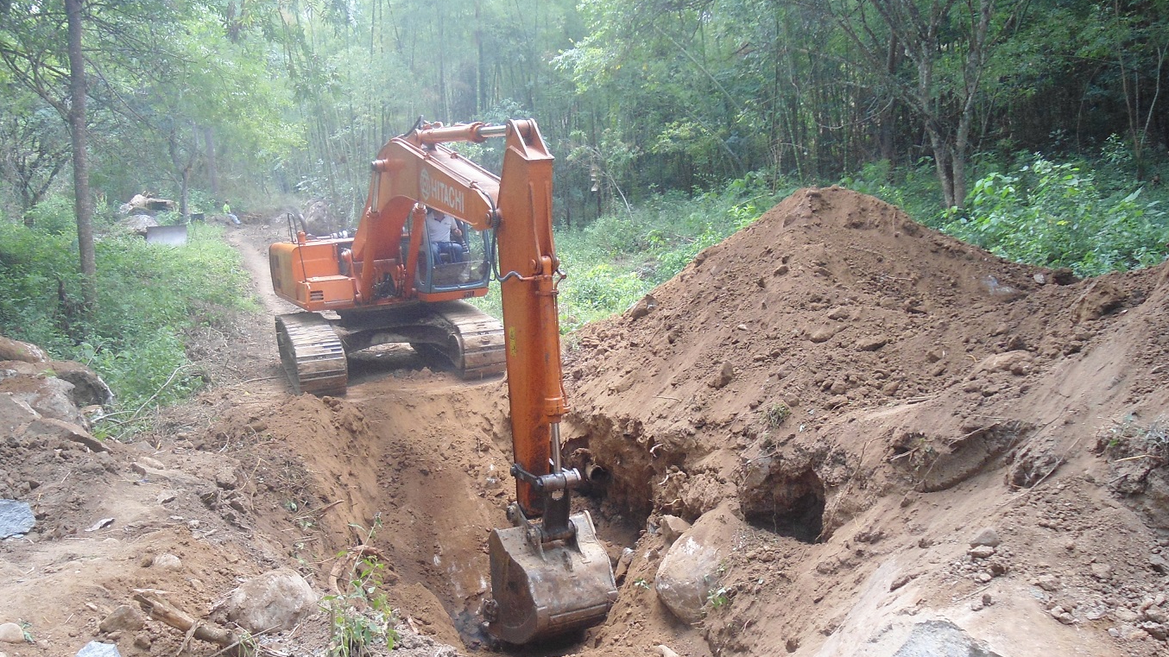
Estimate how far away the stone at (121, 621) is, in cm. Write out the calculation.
Opposite edges: (99, 624), (144, 620)
Real span ≈ 20.7 cm
Apparent span = √((144 - 99)² + (624 - 620)²) = 45 px
Focal length ≈ 1040 px
Depth = focal length × real span / apparent span = 1040 × 20.7 / 45 = 478.4 cm
